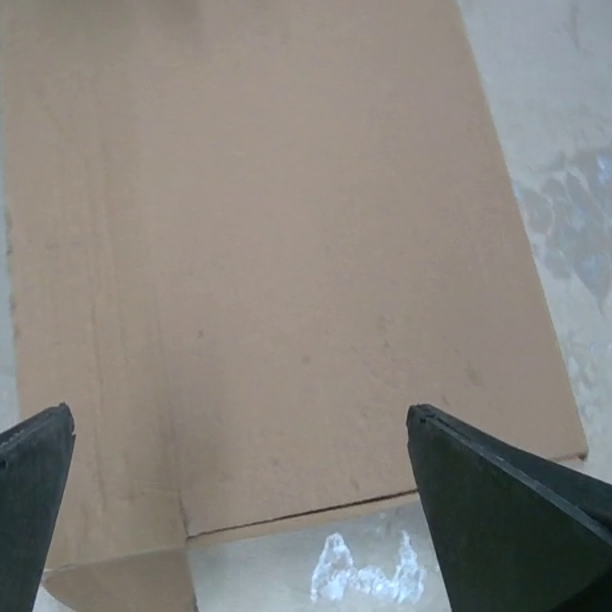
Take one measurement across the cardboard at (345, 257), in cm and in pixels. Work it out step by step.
Actual size: about 23.6 cm
Edge pixels: (15, 307), (524, 231)
Size in the image = sqrt((524 - 15)^2 + (307 - 231)^2) = 515 px
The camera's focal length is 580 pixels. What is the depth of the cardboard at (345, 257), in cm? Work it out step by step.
Distance from the camera = focal length * actual size / size in the image = 580 * 23.6 / 515 = 26.6 cm
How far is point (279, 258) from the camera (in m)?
0.255
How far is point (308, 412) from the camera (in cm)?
23.9
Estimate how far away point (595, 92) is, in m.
0.391
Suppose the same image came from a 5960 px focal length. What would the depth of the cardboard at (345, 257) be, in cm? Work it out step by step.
Distance from the camera = focal length * actual size / size in the image = 5960 * 23.6 / 515 = 273.1 cm
